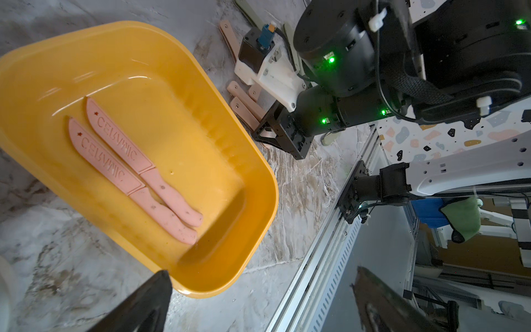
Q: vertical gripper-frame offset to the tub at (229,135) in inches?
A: up: 0.7
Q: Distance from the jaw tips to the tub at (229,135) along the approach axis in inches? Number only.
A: 7.1
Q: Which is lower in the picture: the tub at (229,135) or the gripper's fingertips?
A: the gripper's fingertips
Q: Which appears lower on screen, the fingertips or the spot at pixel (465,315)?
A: the spot at pixel (465,315)
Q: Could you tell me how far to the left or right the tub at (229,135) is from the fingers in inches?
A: left: 1.7
